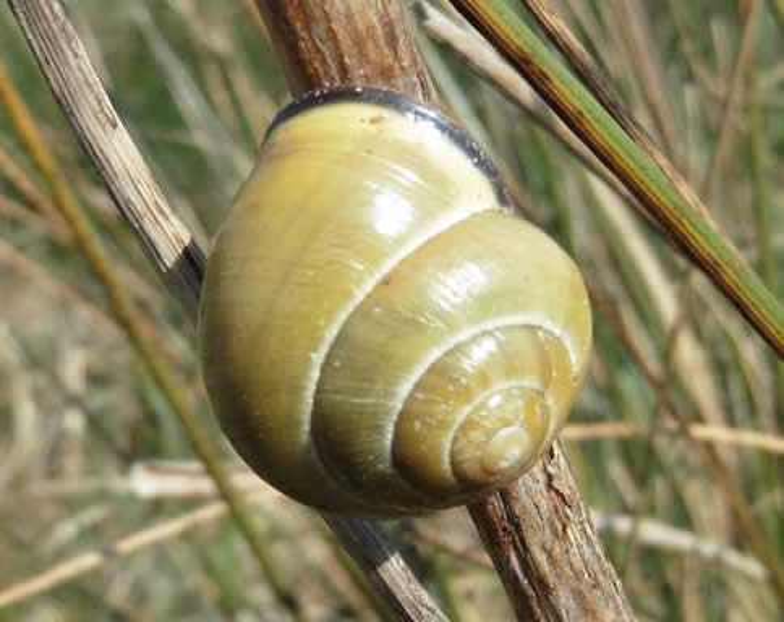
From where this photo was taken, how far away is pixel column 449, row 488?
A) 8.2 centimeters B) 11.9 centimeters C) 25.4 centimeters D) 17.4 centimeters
A
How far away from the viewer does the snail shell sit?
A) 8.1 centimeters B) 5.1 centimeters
A
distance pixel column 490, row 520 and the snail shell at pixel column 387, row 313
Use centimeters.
1.2 centimeters
